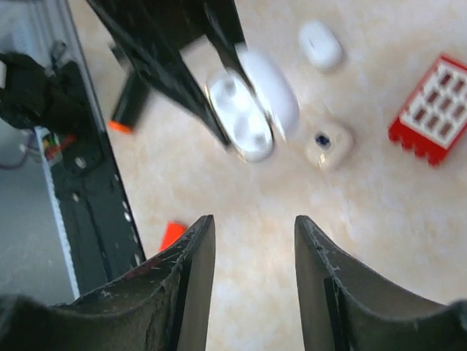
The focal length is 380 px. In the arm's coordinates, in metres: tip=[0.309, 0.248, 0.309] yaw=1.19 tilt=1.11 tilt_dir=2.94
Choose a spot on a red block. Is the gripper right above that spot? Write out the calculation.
Red block: pixel (453, 92)
Where the gripper would land: (347, 241)
Gap right in the picture ≈ 0.116 m
Gap up in the picture ≈ 0.146 m
Picture right, in the arm's axes = (cos(yaw), sin(yaw)) = (cos(1.19), sin(1.19)) = (0.372, 0.928)
Picture up, in the arm's axes = (-sin(yaw), cos(yaw)) = (-0.928, 0.372)
Move = gap right × picture right + gap up × picture up = 0.116 × (0.372, 0.928) + 0.146 × (-0.928, 0.372) = (-0.092, 0.162) m
New position = tip + move = (0.309, 0.248) + (-0.092, 0.162) = (0.217, 0.410) m
Distance to move = √((-0.092)² + 0.162²) = 0.186 m
Lined up (within 0.02 m)? 0.186 ≥ 0.02, so no
